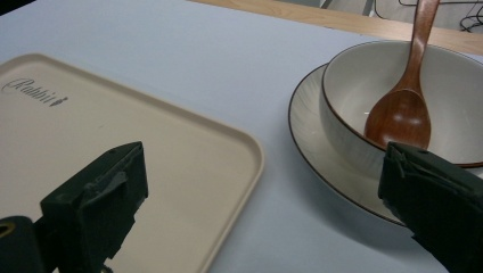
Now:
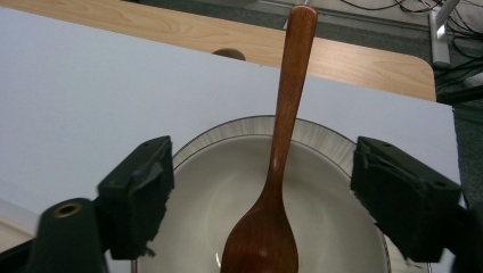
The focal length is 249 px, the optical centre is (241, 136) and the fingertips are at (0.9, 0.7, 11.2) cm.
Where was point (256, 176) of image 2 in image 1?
[383, 83]
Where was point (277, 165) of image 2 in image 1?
[416, 56]
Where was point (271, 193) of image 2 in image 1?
[411, 76]
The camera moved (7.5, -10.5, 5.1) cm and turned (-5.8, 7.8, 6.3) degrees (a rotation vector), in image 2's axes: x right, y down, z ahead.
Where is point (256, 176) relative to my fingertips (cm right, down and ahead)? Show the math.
In image 1: (383, 83)
Lens distortion: small
Without the rotation = (383, 83) rotated by (5.8, -7.8, -6.3) degrees = (337, 47)
Shift in y = 47 - 176 = -129 px
Pixels from centre = 47 - 136 = -89 px
Depth = (focal length · move down - pixels from centre · move ahead) / shift = (249 · (-10.5) - (-89) · 5.1) / (-129) = (-2614.5 - (-453.9)) / (-129) = -2160.6 / (-129) = 16.7 cm
Right of the camera = (x - centre x) · depth / focal length = (256 - 241) · 16.7 / 249 = 1.0 cm
Down from the camera = (y - centre y) · depth / focal length = (176 - 136) · 16.7 / 249 = 2.7 cm
Offset = (right, down, depth) - fingertips = (1.0, 2.7, 16.7) - (0.9, 0.7, 11.2) = (0.1, 2.0, 5.5) cm
Between the fingers? no
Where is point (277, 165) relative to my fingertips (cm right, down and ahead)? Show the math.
In image 1: (416, 56)
Lens distortion: small
Without the rotation = (416, 56) rotated by (5.8, -7.8, -6.3) degrees = (365, 18)
Shift in y = 18 - 165 = -147 px
Pixels from centre = 18 - 136 = -118 px
Depth = (focal length · move down - pixels from centre · move ahead) / shift = (249 · (-10.5) - (-118) · 5.1) / (-147) = (-2614.5 - (-601.8)) / (-147) = -2012.7 / (-147) = 13.7 cm
Right of the camera = (x - centre x) · depth / focal length = (277 - 241) · 13.7 / 249 = 2.0 cm
Down from the camera = (y - centre y) · depth / focal length = (165 - 136) · 13.7 / 249 = 1.6 cm
Offset = (right, down, depth) - fingertips = (2.0, 1.6, 13.7) - (0.9, 0.7, 11.2) = (1.1, 0.9, 2.5) cm
Between the fingers? no
